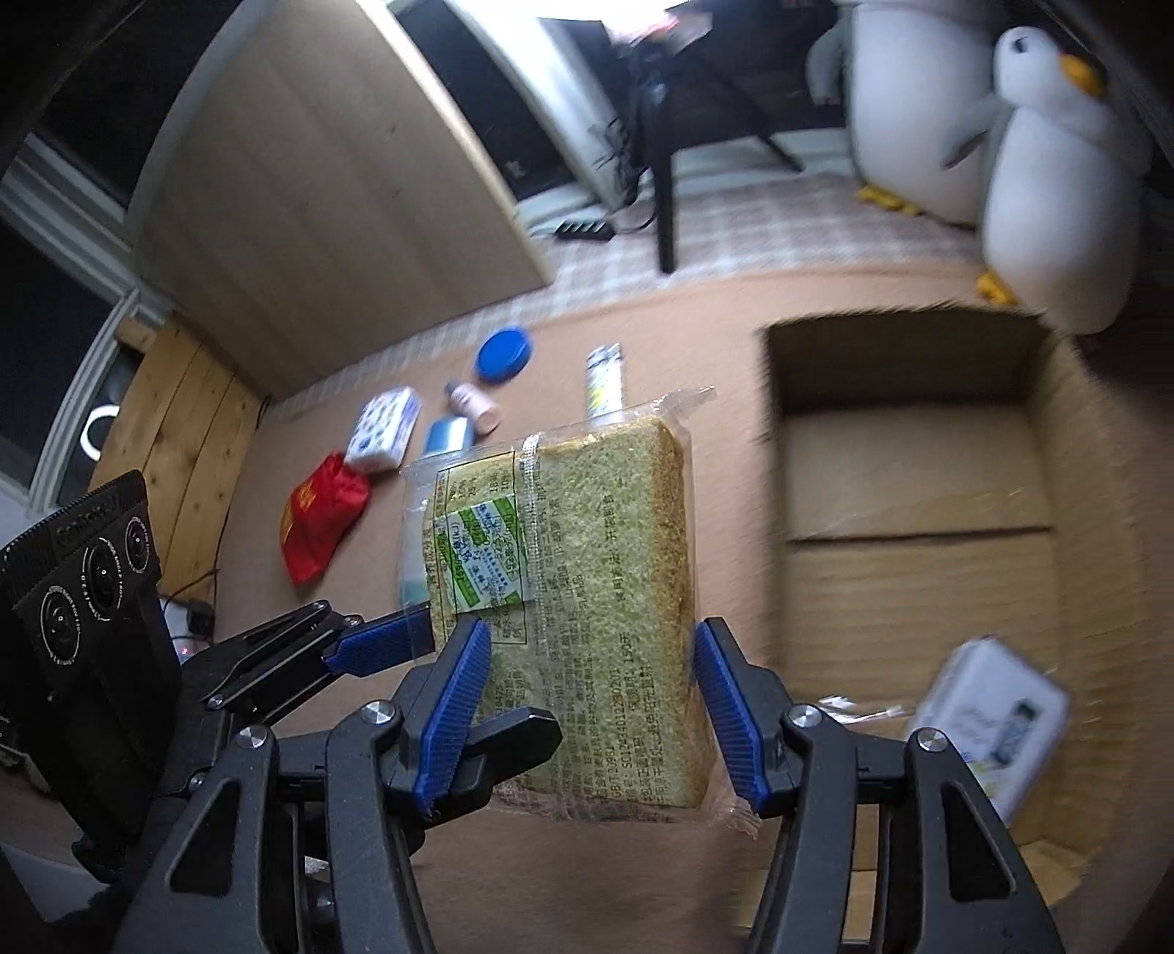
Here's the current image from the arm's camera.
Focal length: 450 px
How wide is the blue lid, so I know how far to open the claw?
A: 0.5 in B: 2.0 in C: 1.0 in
B
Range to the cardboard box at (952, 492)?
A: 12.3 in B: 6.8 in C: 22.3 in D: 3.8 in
B
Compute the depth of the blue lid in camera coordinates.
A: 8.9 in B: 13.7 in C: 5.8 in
B
